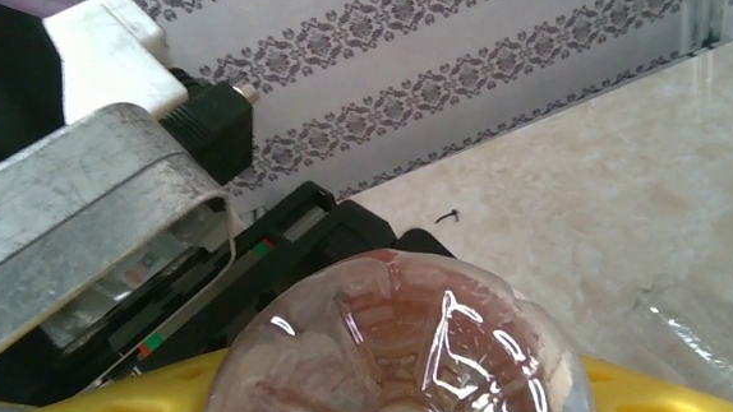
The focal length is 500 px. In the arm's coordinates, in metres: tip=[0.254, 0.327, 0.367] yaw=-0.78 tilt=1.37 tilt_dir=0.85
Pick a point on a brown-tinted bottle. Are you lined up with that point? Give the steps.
Brown-tinted bottle: pixel (399, 371)
Where the gripper would land if lowered vertically: (395, 374)
Gap right in the picture: about 0.007 m
Gap up in the picture: about -0.013 m
Picture right, in the arm's axes = (cos(yaw), sin(yaw)) = (cos(-0.78), sin(-0.78)) = (0.711, -0.703)
Picture up, in the arm's axes = (-sin(yaw), cos(yaw)) = (0.703, 0.711)
Move = gap right * picture right + gap up * picture up = 0.007 * (0.711, -0.703) + (-0.013) * (0.703, 0.711) = (-0.004, -0.014) m
Goal = tip + move = (0.254, 0.327) + (-0.004, -0.014) = (0.250, 0.313) m
Distance to move = sqrt((-0.004)^2 + (-0.014)^2) = 0.015 m
Lined up (within 0.02 m)? 0.015 < 0.02, so yes
